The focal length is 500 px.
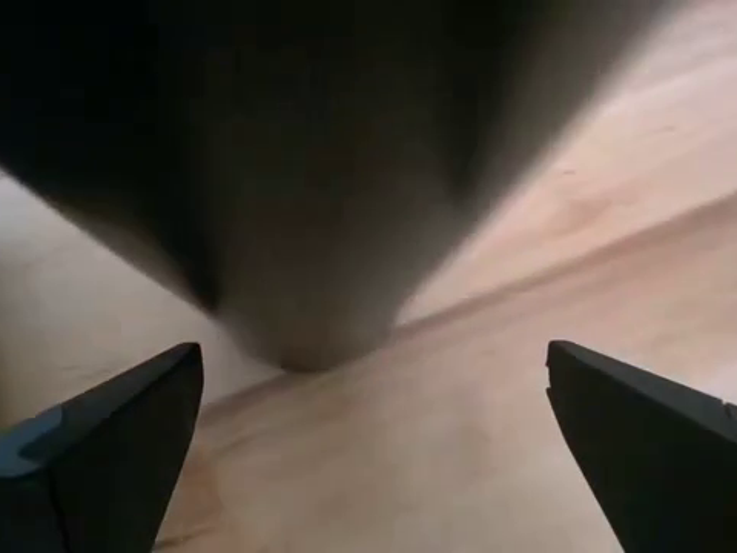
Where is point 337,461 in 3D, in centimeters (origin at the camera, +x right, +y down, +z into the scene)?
(-0.9, 5.0, 13.4)

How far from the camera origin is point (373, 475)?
5.28 inches

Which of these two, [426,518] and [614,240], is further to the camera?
[614,240]

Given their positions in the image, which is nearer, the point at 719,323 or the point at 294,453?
the point at 294,453

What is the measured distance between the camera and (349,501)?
131 millimetres

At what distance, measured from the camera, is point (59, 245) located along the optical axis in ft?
0.470

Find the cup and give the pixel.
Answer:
(298, 183)

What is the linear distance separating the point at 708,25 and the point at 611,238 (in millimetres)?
101

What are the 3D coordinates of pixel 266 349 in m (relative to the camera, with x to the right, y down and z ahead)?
(-0.025, 0.017, 0.117)

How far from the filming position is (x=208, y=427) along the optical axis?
133 mm

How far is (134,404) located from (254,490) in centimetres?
6.7

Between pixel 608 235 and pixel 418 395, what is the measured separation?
8.1 centimetres

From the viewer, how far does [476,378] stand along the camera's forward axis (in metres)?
0.145

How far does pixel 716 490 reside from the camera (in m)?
0.069

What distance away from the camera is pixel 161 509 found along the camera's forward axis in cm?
8.4

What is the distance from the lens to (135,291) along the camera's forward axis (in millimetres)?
142

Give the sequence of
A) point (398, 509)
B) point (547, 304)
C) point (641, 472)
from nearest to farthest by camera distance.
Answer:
1. point (641, 472)
2. point (398, 509)
3. point (547, 304)
